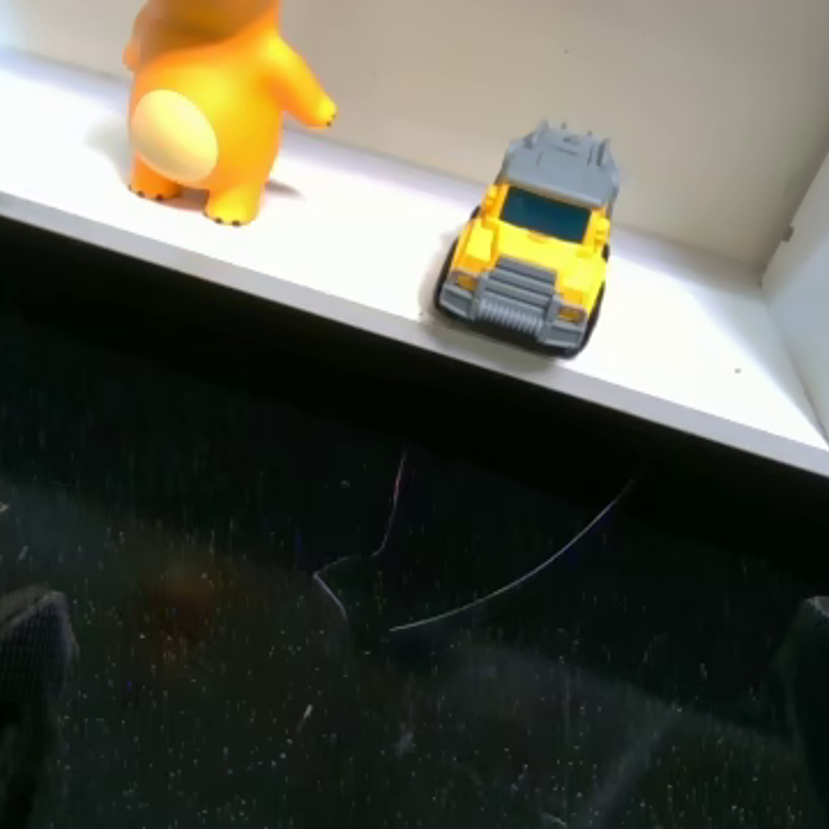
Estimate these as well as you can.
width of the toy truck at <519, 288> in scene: 5.2 cm
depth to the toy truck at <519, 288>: 26.5 cm
